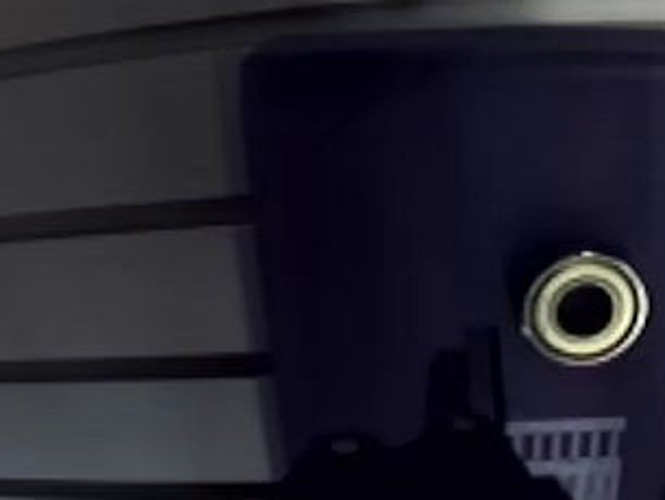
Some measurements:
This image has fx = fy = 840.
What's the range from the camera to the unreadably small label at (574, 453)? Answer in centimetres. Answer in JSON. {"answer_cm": 24.6}
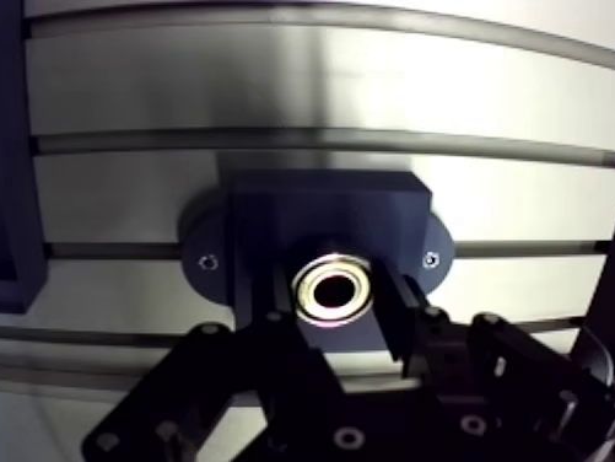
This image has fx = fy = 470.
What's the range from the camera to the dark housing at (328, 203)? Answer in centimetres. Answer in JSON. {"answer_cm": 17.2}
